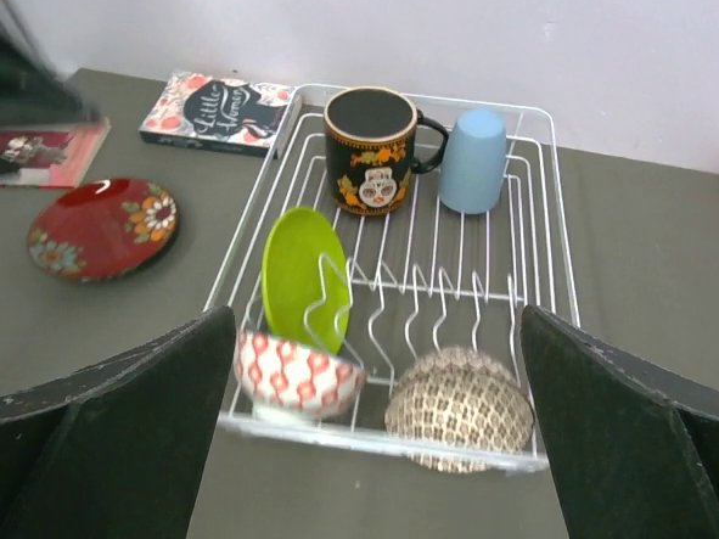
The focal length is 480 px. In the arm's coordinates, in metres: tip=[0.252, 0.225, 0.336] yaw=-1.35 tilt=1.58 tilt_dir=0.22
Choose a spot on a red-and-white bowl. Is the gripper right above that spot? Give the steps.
Red-and-white bowl: pixel (299, 375)
Where the gripper would land: (372, 525)
Error right in the picture ~ -0.055 m
Error up in the picture ~ 0.077 m
Picture right, in the arm's axes = (cos(yaw), sin(yaw)) = (cos(-1.35), sin(-1.35)) = (0.219, -0.976)
Picture up, in the arm's axes = (-sin(yaw), cos(yaw)) = (0.976, 0.219)
Move = error right * picture right + error up * picture up = -0.055 * (0.219, -0.976) + 0.077 * (0.976, 0.219) = (0.063, 0.071) m
Goal = tip + move = (0.252, 0.225) + (0.063, 0.071) = (0.315, 0.296) m
Length of the move = sqrt(0.063**2 + 0.071**2) = 0.095 m
Lined up (within 0.02 m)? 0.095 >= 0.02, so no
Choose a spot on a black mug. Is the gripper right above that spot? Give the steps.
Black mug: pixel (372, 150)
Where the gripper would land: (372, 525)
Error right in the picture ~ -0.005 m
Error up in the picture ~ 0.325 m
Picture right, in the arm's axes = (cos(yaw), sin(yaw)) = (cos(-1.35), sin(-1.35)) = (0.219, -0.976)
Picture up, in the arm's axes = (-sin(yaw), cos(yaw)) = (0.976, 0.219)
Move = error right * picture right + error up * picture up = -0.005 * (0.219, -0.976) + 0.325 * (0.976, 0.219) = (0.316, 0.076) m
Goal = tip + move = (0.252, 0.225) + (0.316, 0.076) = (0.568, 0.301) m
Length of the move = sqrt(0.316**2 + 0.076**2) = 0.325 m
Lined up (within 0.02 m)? 0.325 >= 0.02, so no
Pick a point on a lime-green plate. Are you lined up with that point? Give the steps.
Lime-green plate: pixel (305, 276)
Where the gripper would land: (372, 525)
Error right in the picture ~ -0.064 m
Error up in the picture ~ 0.186 m
Picture right, in the arm's axes = (cos(yaw), sin(yaw)) = (cos(-1.35), sin(-1.35)) = (0.219, -0.976)
Picture up, in the arm's axes = (-sin(yaw), cos(yaw)) = (0.976, 0.219)
Move = error right * picture right + error up * picture up = -0.064 * (0.219, -0.976) + 0.186 * (0.976, 0.219) = (0.168, 0.103) m
Goal = tip + move = (0.252, 0.225) + (0.168, 0.103) = (0.420, 0.328) m
Length of the move = sqrt(0.168**2 + 0.103**2) = 0.197 m
Lined up (within 0.02 m)? 0.197 >= 0.02, so no
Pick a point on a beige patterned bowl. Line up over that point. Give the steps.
Beige patterned bowl: pixel (460, 413)
Where the gripper would land: (372, 525)
Error right in the picture ~ 0.063 m
Error up in the picture ~ 0.052 m
Picture right, in the arm's axes = (cos(yaw), sin(yaw)) = (cos(-1.35), sin(-1.35)) = (0.219, -0.976)
Picture up, in the arm's axes = (-sin(yaw), cos(yaw)) = (0.976, 0.219)
Move = error right * picture right + error up * picture up = 0.063 * (0.219, -0.976) + 0.052 * (0.976, 0.219) = (0.065, -0.050) m
Goal = tip + move = (0.252, 0.225) + (0.065, -0.050) = (0.317, 0.175) m
Length of the move = sqrt(0.065**2 + (-0.050)**2) = 0.082 m
Lined up to begin with (within 0.02 m)? 0.082 >= 0.02, so no
